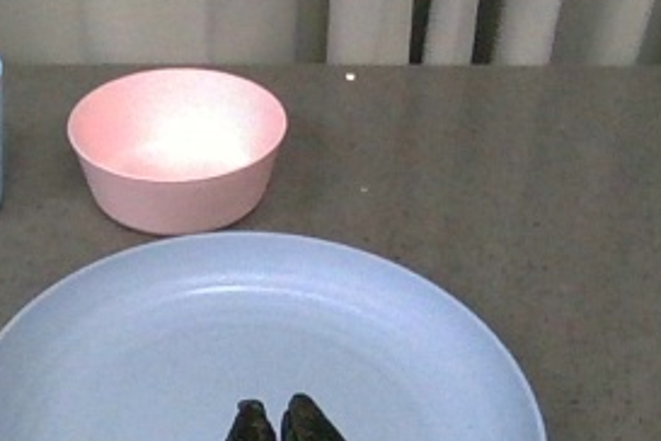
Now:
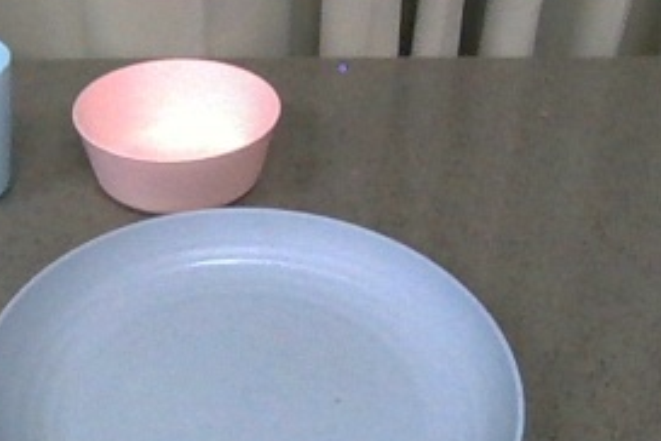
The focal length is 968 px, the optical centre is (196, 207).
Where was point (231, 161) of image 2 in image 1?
[233, 179]
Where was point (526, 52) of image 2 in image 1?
[543, 60]
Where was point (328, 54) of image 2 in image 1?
[335, 61]
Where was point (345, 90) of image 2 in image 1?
[353, 100]
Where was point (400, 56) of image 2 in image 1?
[411, 64]
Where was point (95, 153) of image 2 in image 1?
[91, 170]
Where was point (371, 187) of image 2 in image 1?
[381, 206]
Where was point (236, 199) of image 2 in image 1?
[238, 220]
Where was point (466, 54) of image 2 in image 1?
[479, 62]
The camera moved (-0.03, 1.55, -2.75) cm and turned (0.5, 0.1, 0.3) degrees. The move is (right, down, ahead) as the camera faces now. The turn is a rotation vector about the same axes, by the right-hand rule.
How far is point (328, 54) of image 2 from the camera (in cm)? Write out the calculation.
Same point in image 1: (335, 61)
Lens distortion: small
Corrected for the turn = (335, 61) rotated by (-0.5, -0.1, -0.3) degrees = (332, 69)
Parallax in y = 69 - 54 = 15 px
Pixels from centre = 69 - 207 = -138 px
Depth = (focal length · move down - pixels from centre · move ahead) / parallax = (968 · 1.55 - (-138) · (-2.75)) / 15 = (1500.4 - 379.5) / 15 = 1120.9 / 15 = 74.7 cm
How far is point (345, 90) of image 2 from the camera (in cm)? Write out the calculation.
Same point in image 1: (353, 100)
Lens distortion: small
Corrected for the turn = (353, 100) rotated by (-0.5, -0.1, -0.3) degrees = (351, 108)
Parallax in y = 108 - 90 = 18 px
Pixels from centre = 108 - 207 = -99 px
Depth = (focal length · move down - pixels from centre · move ahead) / parallax = (968 · 1.55 - (-99) · (-2.75)) / 18 = (1500.4 - 272.25) / 18 = 1228.15 / 18 = 68.2 cm
